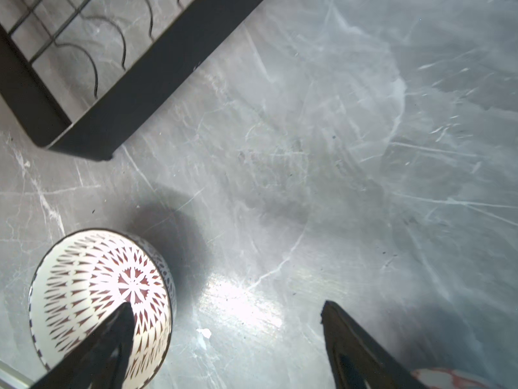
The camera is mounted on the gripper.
How far should the end effector advance along its axis to be level with the lattice bowl at (102, 269)? 86 mm.
Which way to the lattice bowl at (102, 269) from the tool tip, left or right? Left.
